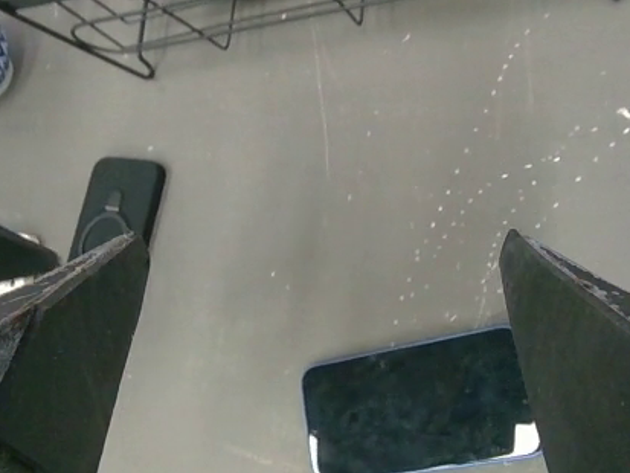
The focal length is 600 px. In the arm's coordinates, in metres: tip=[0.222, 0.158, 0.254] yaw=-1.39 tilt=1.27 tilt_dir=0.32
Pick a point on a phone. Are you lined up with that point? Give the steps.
Phone: at (438, 405)
Going straight down, the gripper lands at: (496, 334)
Offset right in the image ≈ -0.038 m
Offset up in the image ≈ -0.039 m
Image right, in the arm's axes = (cos(yaw), sin(yaw)) = (cos(-1.39), sin(-1.39)) = (0.180, -0.984)
Image up, in the arm's axes = (-sin(yaw), cos(yaw)) = (0.984, 0.180)
Move = offset right × image right + offset up × image up = -0.038 × (0.180, -0.984) + (-0.039) × (0.984, 0.180) = (-0.045, 0.030) m
Target = tip + move = (0.222, 0.158) + (-0.045, 0.030) = (0.177, 0.188) m
Distance to move = √((-0.045)² + 0.030²) = 0.054 m
Lined up (within 0.02 m)? 0.054 ≥ 0.02, so no
